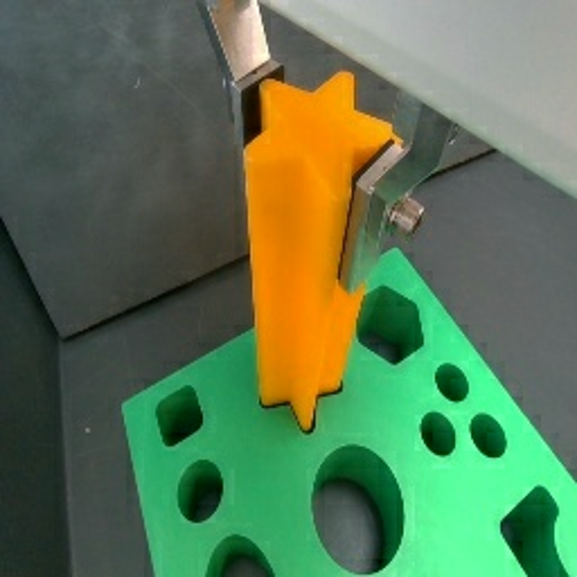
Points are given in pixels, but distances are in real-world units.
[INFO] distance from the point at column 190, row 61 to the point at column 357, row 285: 26.1 centimeters
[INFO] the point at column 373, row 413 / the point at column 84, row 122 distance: 28.5 centimeters
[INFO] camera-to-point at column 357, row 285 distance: 13.1 centimeters
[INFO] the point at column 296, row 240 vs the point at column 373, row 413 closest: the point at column 296, row 240
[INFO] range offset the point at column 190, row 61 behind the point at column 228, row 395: 8.1 centimeters
